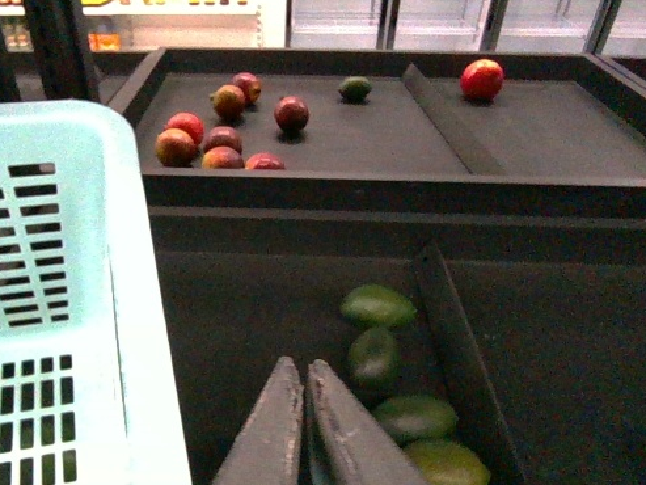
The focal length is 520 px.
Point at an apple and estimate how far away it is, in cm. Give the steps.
Location: (481, 83)
Edge pixels: (460, 80), (502, 80)
Span in the image = 502 - 460 = 42 px
Actual span ≈ 9.5 cm
Depth = focal length * actual span / span in the image = 520 * 9.5 / 42 = 117.6 cm
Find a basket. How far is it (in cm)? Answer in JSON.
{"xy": [7, 392], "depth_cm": 37.3}
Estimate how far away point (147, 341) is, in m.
0.201
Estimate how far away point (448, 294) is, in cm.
67.0
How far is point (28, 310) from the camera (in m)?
0.389
